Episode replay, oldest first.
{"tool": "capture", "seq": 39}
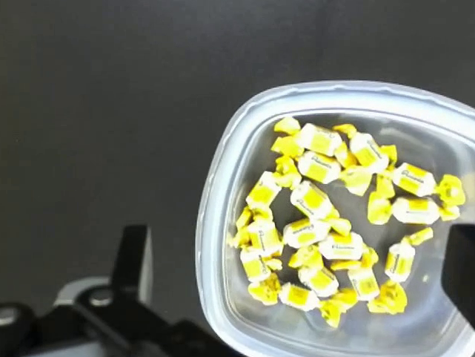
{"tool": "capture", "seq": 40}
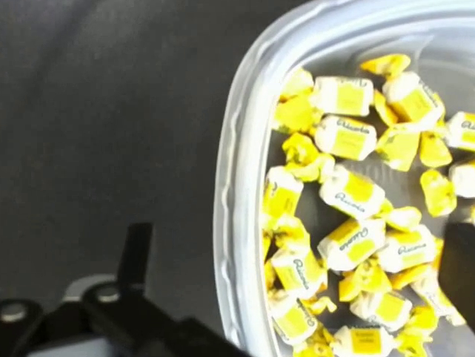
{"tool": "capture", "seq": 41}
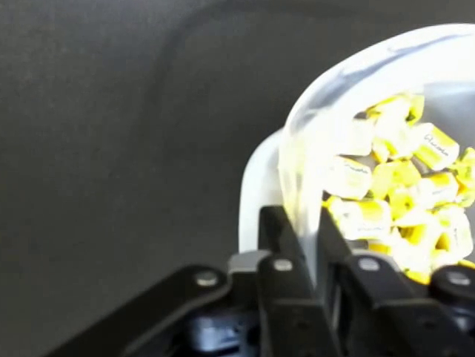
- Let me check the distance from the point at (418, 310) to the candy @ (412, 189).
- 11.0cm
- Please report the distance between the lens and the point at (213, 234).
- 27.2cm
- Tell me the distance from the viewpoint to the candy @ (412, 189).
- 20.8cm
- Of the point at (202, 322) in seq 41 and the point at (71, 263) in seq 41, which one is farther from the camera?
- the point at (71, 263) in seq 41
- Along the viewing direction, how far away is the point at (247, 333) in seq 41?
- 12.2cm
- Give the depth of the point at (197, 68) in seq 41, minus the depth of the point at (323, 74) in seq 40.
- 4.0cm
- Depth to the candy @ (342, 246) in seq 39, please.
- 33.9cm
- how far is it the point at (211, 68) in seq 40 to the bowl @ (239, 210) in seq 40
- 7.1cm
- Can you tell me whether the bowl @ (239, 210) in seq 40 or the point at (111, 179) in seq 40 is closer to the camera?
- the bowl @ (239, 210) in seq 40
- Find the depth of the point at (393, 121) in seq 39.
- 32.6cm
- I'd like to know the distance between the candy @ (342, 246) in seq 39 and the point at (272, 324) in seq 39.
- 6.8cm
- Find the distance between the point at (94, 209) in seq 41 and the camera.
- 26.2cm
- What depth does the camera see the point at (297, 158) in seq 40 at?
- 21.8cm
